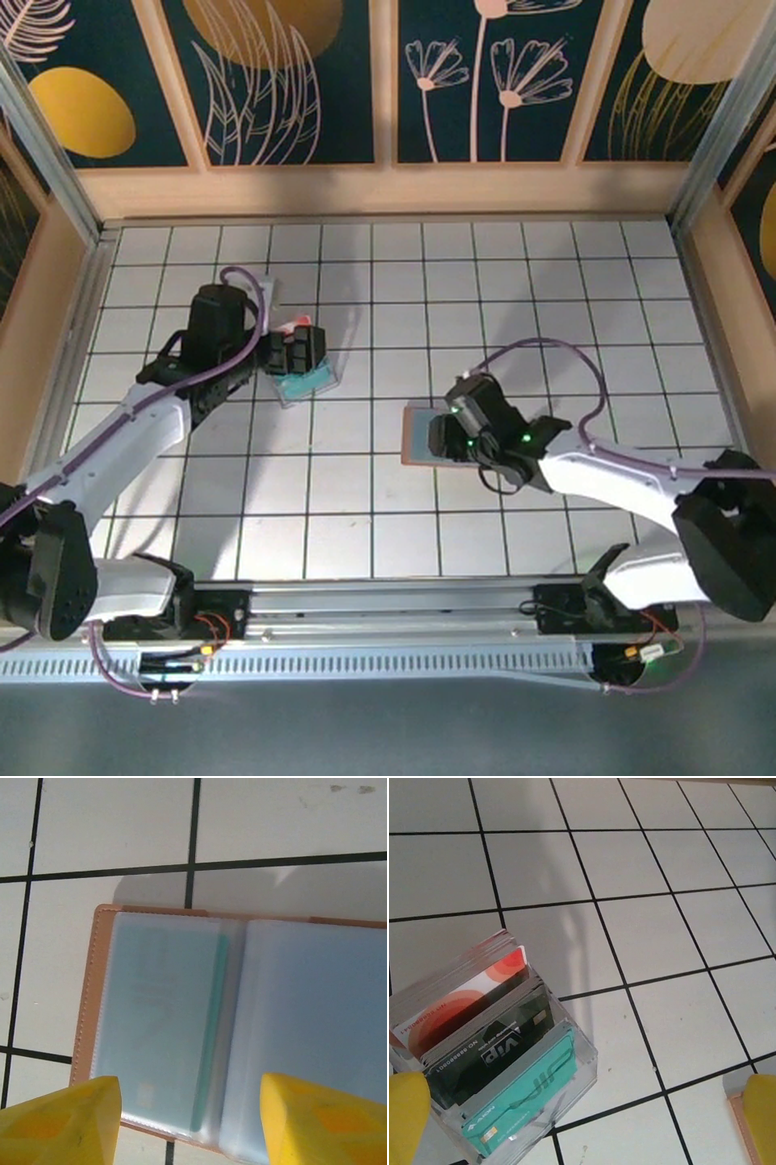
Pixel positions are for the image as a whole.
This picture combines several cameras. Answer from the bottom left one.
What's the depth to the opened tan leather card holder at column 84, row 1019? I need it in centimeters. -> 15.7
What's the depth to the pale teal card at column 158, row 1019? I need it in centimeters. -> 14.2
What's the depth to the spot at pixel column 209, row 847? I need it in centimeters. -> 15.3
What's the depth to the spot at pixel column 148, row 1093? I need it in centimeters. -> 13.9
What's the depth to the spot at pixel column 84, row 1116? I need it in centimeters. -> 6.6
